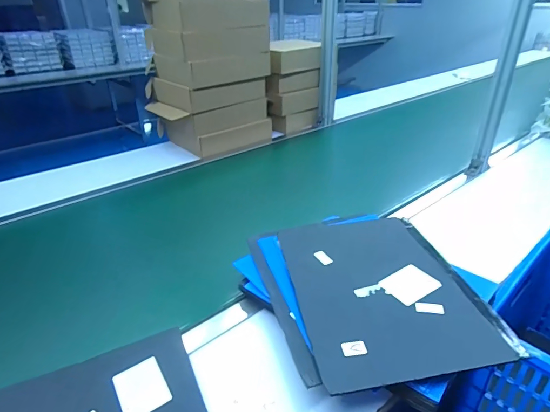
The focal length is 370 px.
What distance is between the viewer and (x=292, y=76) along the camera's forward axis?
1444 millimetres

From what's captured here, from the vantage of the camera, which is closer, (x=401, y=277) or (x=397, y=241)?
(x=401, y=277)

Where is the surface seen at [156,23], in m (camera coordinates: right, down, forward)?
(-0.407, -0.628, 1.268)

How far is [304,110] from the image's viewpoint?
5.056 feet

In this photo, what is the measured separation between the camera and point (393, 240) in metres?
0.71

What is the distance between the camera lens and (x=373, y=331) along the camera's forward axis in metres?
0.53

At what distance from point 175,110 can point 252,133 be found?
306 millimetres

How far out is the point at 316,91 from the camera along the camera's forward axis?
153.9cm

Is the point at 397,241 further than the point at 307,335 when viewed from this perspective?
Yes

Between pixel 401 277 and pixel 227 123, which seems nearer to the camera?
pixel 401 277

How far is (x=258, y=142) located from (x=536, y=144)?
1077mm

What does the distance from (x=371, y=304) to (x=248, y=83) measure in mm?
1010

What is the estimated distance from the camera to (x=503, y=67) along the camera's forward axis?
3.314ft

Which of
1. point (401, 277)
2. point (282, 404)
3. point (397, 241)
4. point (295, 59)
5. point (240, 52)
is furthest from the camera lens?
point (295, 59)

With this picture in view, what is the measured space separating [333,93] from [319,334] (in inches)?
49.77

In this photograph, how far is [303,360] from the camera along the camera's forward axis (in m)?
0.50

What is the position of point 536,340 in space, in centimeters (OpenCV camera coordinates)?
(70.9, 36.4, 99.9)

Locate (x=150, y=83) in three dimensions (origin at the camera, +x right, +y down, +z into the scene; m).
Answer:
(-0.462, -0.454, 1.367)

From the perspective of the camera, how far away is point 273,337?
0.61 metres

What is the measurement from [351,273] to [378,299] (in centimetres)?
6.9

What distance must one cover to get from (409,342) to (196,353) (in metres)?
0.32

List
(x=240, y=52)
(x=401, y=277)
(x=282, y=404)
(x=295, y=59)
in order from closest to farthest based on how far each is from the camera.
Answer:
(x=282, y=404)
(x=401, y=277)
(x=240, y=52)
(x=295, y=59)

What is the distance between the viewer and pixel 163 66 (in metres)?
1.31
